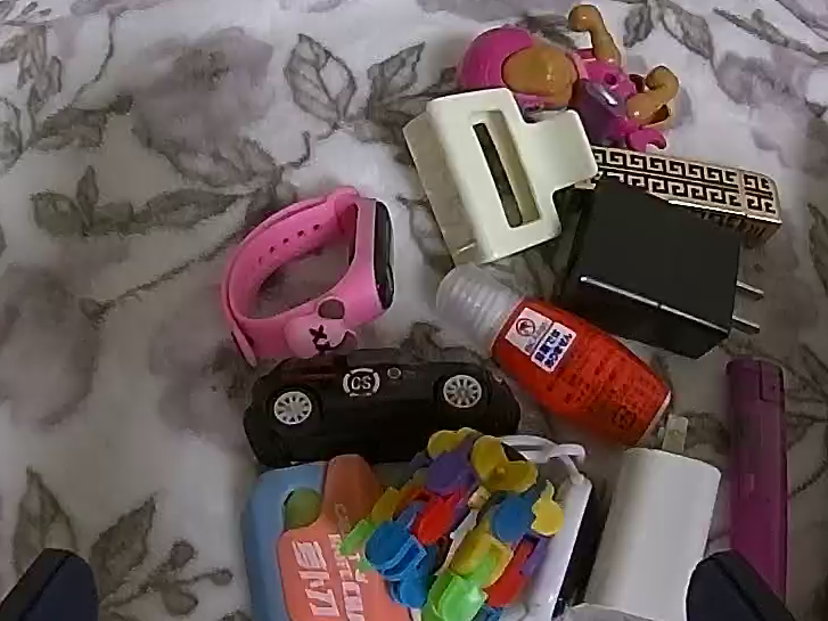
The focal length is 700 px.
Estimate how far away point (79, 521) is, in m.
0.201
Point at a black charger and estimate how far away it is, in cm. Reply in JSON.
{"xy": [654, 279], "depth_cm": 19.5}
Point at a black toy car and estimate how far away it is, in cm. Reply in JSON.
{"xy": [382, 402], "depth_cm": 18.0}
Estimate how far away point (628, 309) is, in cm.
19.8
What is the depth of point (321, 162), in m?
0.243
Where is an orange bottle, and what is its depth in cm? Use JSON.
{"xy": [567, 366], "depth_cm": 19.6}
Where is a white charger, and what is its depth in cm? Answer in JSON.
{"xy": [654, 523], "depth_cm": 15.9}
